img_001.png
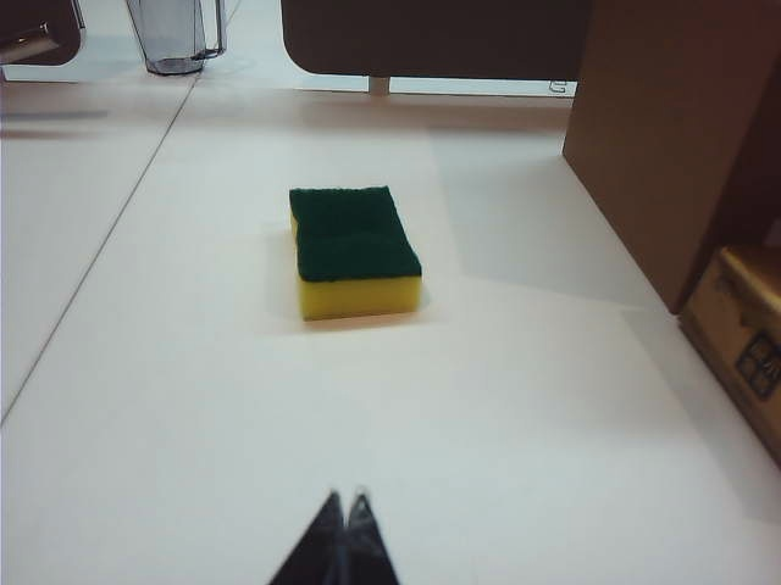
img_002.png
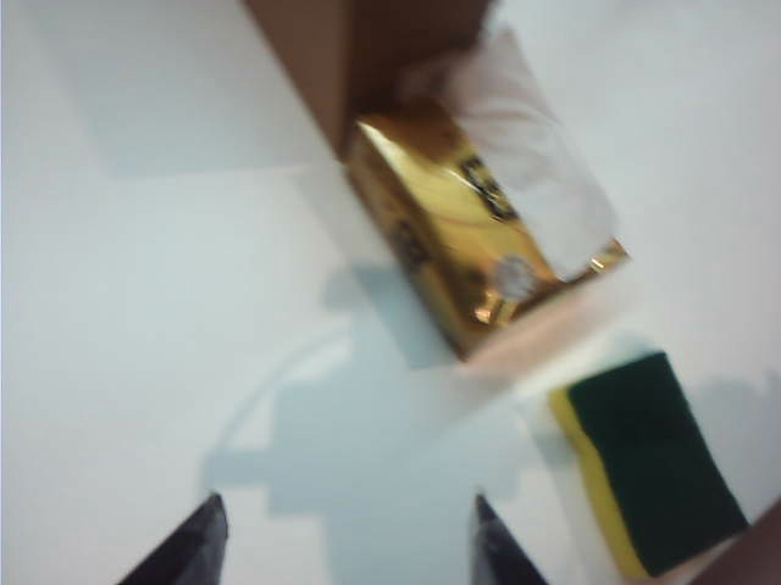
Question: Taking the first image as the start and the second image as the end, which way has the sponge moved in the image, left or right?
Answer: Right

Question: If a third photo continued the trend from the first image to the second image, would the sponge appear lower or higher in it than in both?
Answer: Lower

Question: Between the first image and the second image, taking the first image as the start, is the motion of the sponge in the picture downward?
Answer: Yes

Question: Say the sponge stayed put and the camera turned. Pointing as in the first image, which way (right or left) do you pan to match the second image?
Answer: Left

